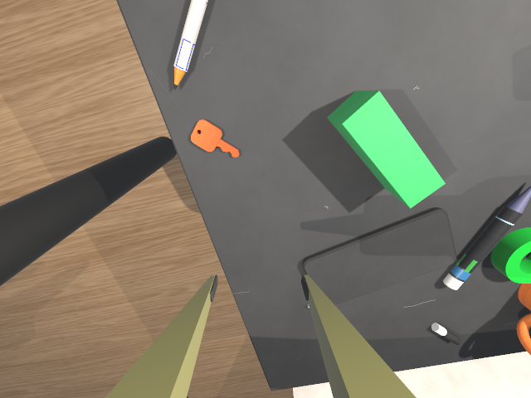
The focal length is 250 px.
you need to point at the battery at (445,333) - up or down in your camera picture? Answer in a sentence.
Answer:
Go down to aim at the battery at (445,333).
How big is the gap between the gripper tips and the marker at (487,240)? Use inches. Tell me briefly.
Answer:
Something like 9.9 in.
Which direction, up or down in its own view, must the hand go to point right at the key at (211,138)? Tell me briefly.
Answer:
Up, in its own frame.
